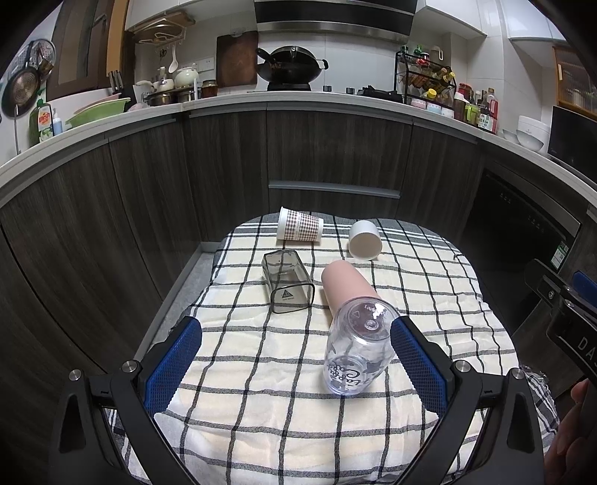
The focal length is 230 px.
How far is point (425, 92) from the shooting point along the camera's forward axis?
2.951 feet

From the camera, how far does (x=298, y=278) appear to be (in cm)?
33.4

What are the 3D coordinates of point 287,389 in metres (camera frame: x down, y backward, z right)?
(0.168, -0.247, -0.010)

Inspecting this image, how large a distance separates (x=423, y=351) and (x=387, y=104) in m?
0.917

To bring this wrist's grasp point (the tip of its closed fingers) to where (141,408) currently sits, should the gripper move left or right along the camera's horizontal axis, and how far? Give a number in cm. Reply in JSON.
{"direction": "left", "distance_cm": 4.5}

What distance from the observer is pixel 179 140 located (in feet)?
2.674

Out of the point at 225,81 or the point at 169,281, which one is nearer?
the point at 169,281

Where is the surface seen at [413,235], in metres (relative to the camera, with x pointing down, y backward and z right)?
(-0.045, -0.540, 0.306)

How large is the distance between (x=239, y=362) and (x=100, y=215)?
57.3 centimetres

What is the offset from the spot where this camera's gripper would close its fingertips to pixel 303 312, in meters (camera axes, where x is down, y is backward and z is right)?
(0.058, -0.219, 0.012)

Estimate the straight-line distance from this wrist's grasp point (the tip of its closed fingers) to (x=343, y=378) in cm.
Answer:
12.1

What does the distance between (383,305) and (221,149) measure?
3.066 ft

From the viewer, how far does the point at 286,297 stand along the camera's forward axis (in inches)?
14.75

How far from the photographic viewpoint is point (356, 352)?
175mm

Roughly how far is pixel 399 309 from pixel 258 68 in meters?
1.162

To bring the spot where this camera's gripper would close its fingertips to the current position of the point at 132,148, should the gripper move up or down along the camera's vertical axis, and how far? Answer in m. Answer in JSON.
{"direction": "up", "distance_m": 0.375}

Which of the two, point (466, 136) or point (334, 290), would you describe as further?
point (466, 136)

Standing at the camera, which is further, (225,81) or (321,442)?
(225,81)

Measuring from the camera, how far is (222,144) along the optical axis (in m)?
0.866

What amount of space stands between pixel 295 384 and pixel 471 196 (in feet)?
3.757

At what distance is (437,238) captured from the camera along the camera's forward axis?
0.536 meters

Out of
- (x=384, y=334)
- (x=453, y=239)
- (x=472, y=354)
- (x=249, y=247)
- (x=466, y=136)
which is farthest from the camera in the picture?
(x=453, y=239)

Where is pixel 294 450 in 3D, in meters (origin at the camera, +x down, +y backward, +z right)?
(0.216, -0.182, -0.002)

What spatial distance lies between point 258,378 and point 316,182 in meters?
0.844

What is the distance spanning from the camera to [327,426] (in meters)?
0.207

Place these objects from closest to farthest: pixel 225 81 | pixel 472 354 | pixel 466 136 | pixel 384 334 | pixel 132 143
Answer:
pixel 384 334
pixel 472 354
pixel 132 143
pixel 466 136
pixel 225 81

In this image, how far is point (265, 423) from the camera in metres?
0.209
